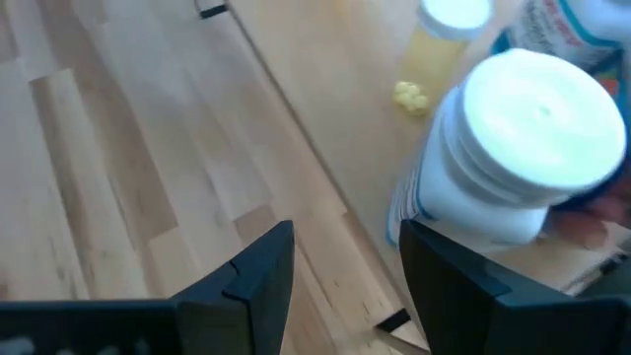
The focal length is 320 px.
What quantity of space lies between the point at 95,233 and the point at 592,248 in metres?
0.35

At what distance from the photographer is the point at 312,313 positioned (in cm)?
27.6

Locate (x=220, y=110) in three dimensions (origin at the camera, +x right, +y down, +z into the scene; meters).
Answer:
(-0.108, -0.072, 0.344)

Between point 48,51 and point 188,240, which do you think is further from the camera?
point 48,51

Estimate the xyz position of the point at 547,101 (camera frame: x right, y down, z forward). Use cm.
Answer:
(4.9, -1.7, 6.9)

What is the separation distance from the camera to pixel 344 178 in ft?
0.52

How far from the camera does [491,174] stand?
0.211 ft

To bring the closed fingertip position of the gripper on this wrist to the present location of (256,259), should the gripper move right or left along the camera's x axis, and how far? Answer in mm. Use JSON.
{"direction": "left", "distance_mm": 25}

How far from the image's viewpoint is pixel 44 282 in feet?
0.89

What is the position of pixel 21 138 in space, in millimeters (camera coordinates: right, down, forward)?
(-304, -40, 320)

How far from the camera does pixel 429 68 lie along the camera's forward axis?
0.474ft

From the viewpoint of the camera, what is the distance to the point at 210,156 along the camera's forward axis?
32.4 centimetres

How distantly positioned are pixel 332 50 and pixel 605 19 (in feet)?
0.40

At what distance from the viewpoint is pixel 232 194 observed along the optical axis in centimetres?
31.0

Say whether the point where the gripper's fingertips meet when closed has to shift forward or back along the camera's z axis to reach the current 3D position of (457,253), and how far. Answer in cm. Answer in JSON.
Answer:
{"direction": "back", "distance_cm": 3.1}

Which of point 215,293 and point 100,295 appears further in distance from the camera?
point 100,295

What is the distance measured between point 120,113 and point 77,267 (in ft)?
0.52

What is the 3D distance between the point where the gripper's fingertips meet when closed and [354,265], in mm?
194

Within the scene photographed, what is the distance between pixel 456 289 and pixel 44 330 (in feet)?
0.23

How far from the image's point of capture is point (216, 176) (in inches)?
12.45

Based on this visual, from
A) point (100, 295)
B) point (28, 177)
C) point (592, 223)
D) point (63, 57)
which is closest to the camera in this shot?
point (592, 223)

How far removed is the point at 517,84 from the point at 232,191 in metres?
0.28

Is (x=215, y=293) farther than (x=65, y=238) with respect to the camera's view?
No

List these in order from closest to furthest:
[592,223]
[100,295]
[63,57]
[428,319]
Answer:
1. [428,319]
2. [592,223]
3. [100,295]
4. [63,57]

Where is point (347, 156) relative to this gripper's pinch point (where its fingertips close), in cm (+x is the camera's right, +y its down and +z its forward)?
(0.3, -3.0, 5.4)

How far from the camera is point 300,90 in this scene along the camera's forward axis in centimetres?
17.6

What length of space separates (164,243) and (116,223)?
1.95 inches
